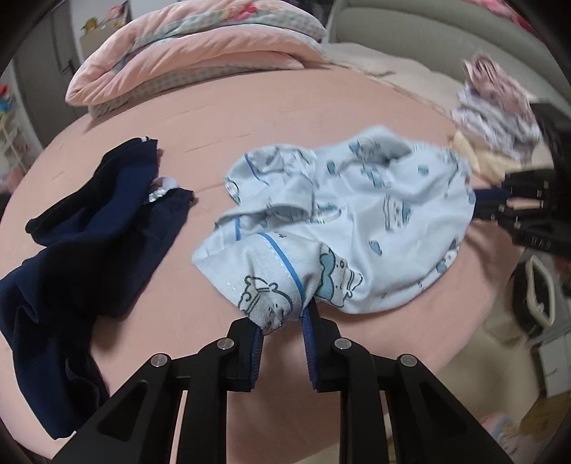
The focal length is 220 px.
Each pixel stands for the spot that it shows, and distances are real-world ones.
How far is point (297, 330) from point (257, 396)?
60 millimetres

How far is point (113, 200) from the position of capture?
19.8cm

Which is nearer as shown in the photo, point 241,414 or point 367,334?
point 241,414

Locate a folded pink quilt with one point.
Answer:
(192, 53)

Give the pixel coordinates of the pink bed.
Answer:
[285, 118]

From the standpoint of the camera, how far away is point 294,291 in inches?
4.15

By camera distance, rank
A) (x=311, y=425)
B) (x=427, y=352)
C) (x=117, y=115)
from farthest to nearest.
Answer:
1. (x=117, y=115)
2. (x=427, y=352)
3. (x=311, y=425)

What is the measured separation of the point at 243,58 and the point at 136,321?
2.737ft

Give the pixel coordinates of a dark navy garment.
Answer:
(89, 232)

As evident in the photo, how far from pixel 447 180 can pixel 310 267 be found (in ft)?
0.63

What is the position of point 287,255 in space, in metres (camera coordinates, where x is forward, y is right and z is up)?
(0.112, 0.002, -0.007)

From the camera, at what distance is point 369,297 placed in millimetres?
145

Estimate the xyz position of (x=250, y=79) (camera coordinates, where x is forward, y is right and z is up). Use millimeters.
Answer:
(556, -103, 523)

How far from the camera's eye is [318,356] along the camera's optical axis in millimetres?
76

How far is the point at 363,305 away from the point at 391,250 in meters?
0.05

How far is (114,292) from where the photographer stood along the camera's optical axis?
0.530 feet

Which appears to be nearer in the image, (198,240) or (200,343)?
(200,343)

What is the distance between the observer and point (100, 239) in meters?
0.14

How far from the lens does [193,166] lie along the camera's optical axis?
0.28 m

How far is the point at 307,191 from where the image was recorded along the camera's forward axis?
18.8 centimetres
